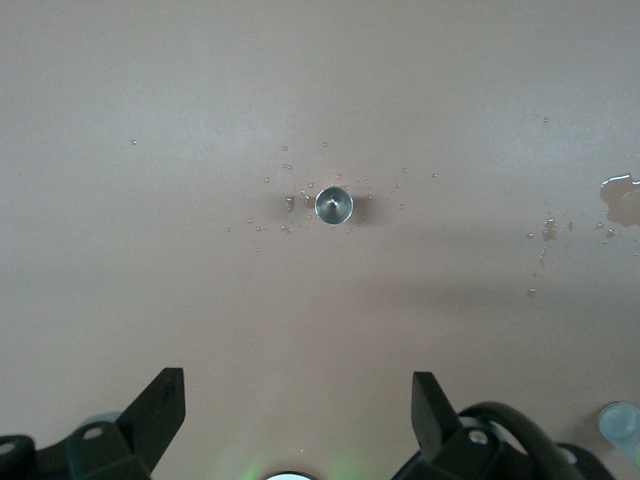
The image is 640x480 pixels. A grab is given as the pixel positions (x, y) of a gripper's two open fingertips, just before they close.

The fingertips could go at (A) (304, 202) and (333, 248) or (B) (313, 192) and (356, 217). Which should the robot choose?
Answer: B

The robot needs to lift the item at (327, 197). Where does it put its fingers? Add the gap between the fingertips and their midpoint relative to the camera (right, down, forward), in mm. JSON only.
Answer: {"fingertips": [[315, 189], [353, 221]], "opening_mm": 77, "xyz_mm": [18, -60, 601]}

